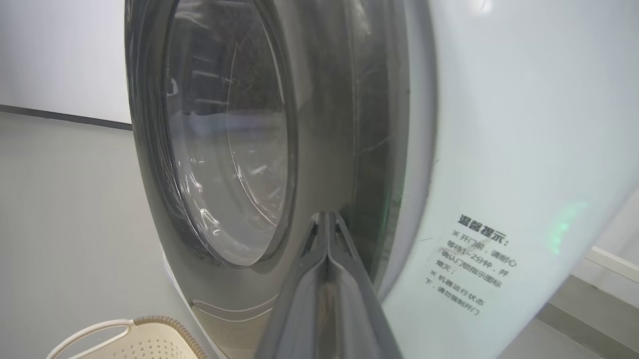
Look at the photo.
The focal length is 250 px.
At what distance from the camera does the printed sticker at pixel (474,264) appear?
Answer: Maybe 9.3 cm.
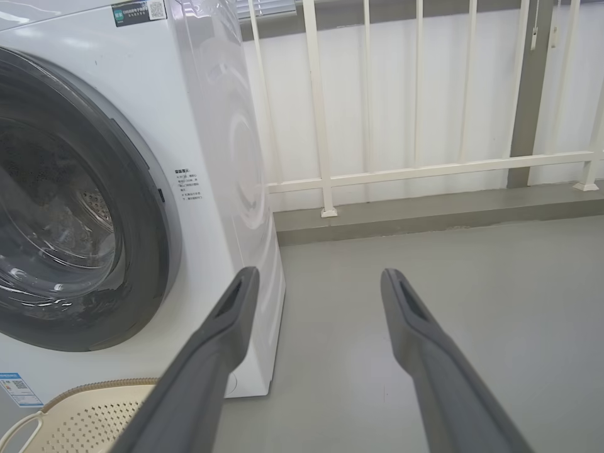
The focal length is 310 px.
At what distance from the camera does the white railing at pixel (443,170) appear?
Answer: Maybe 119.9 cm.
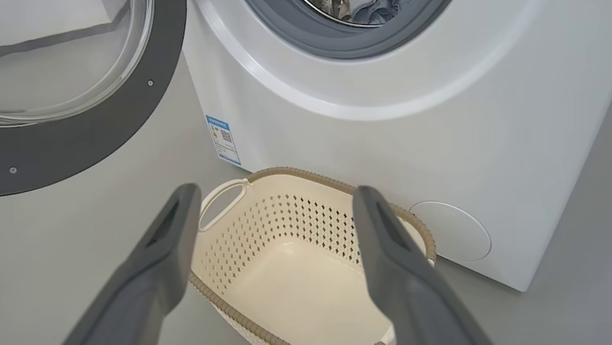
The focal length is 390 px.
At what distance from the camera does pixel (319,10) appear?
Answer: Maybe 53.7 cm.
